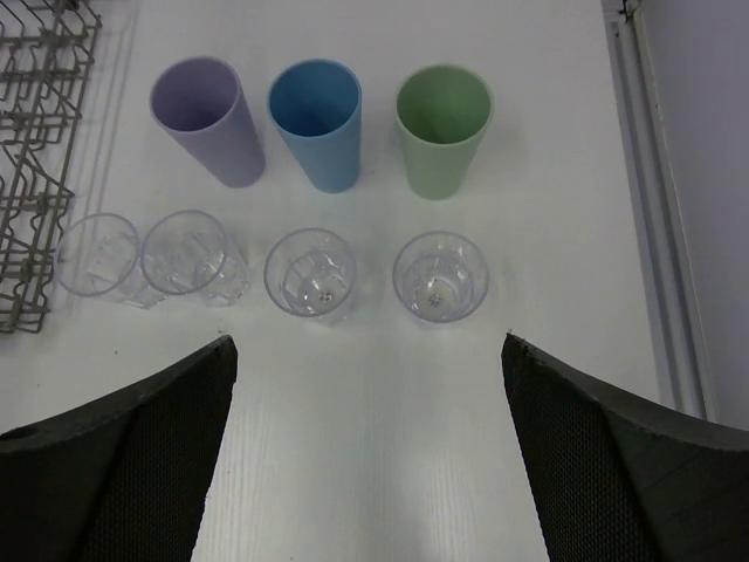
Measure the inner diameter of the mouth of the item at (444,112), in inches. 3.1
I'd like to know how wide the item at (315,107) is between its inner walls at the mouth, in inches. 3.1
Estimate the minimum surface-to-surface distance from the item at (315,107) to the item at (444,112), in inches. 1.2
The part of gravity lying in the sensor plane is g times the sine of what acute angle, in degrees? 17
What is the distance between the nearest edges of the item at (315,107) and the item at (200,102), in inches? 0.8
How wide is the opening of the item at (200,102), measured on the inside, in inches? 3.1
